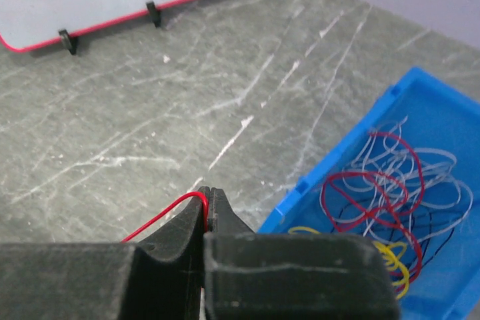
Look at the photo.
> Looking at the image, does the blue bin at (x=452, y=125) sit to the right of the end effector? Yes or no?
Yes.
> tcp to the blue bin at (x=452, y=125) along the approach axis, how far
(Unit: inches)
I'd say 5.1 in.
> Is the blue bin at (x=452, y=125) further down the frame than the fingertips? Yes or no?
No.
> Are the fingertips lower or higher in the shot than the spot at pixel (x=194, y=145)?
In the shot, the fingertips appear lower than the spot at pixel (x=194, y=145).
